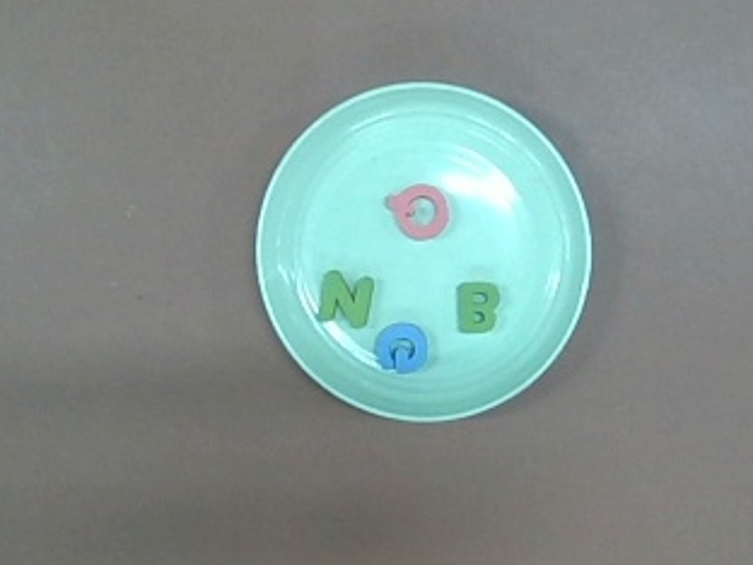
1. the mint green plate at (423,252), width
Tell me briefly.
The real width of the mint green plate at (423,252) is roughly 19.8 centimeters.
2. How much distance separates the camera from the mint green plate at (423,252)? Tell me briefly.
In this image, the depth of the mint green plate at (423,252) is roughly 57.3 centimeters.
